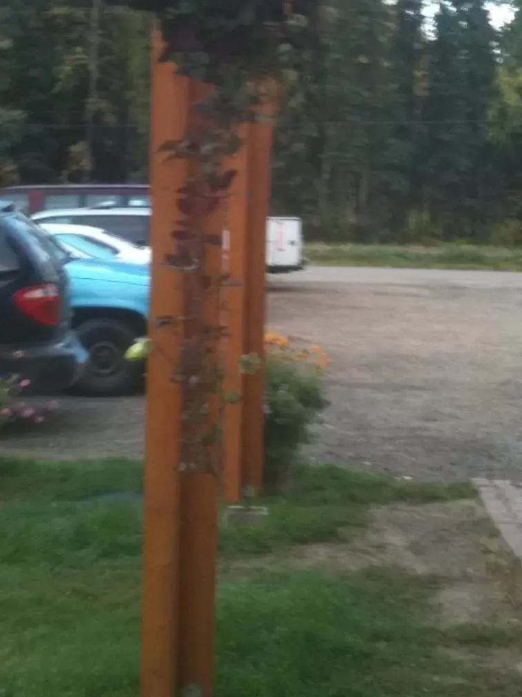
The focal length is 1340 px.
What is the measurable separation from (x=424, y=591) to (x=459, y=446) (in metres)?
3.81

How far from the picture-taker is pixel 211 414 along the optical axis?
3933 mm

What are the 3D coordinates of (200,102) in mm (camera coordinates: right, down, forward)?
(-167, -678, 3671)

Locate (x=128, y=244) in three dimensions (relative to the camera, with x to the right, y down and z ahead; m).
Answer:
(-1.28, -1.00, 12.91)

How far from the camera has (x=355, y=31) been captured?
38945 millimetres

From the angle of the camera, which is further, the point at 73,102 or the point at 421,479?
the point at 73,102

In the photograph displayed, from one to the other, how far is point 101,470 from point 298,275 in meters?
19.0

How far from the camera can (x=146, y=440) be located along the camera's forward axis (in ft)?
13.2

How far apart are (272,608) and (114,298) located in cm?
671

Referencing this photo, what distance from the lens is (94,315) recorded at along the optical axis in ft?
38.5

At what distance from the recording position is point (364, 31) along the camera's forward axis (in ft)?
130

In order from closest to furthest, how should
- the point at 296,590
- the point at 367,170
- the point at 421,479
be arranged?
the point at 296,590 → the point at 421,479 → the point at 367,170

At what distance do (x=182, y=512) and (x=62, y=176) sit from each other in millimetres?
18938

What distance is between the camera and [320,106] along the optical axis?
127 ft

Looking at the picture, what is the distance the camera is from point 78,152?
20442 millimetres

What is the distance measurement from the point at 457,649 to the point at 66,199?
43.6 feet

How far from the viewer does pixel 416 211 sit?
4129cm

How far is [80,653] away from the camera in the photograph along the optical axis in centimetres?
470

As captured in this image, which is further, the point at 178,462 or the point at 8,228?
the point at 8,228

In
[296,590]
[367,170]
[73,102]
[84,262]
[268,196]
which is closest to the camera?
[296,590]

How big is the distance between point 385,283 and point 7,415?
18.3 meters

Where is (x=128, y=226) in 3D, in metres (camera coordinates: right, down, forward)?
(-1.51, -1.39, 15.35)

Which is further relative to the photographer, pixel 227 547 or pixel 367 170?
pixel 367 170
